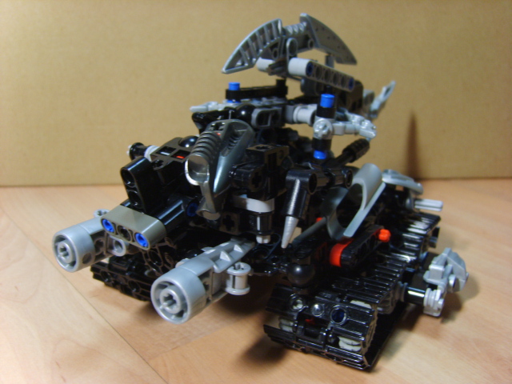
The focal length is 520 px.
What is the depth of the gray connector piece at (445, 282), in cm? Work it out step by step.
Endpoints: (465, 263), (423, 312)
True size: about 2.6 cm
Size in the image = sqrt((465 - 423)^2 + (312 - 263)^2) = 65 px
Distance from the camera = focal length * true size / size in the image = 520 * 2.6 / 65 = 20.8 cm
